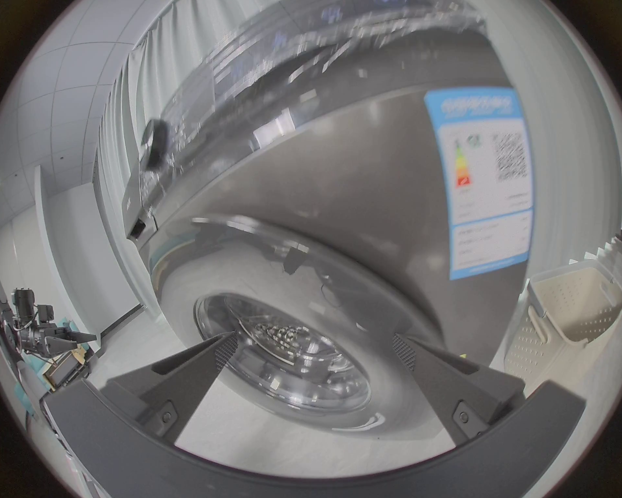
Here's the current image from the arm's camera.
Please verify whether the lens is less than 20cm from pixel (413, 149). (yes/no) yes
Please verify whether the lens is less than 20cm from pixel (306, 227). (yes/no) yes
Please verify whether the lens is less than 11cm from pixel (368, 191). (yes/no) yes
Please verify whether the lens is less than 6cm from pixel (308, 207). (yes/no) no
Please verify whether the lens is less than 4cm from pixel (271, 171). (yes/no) no
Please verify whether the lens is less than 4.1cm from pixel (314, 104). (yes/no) no
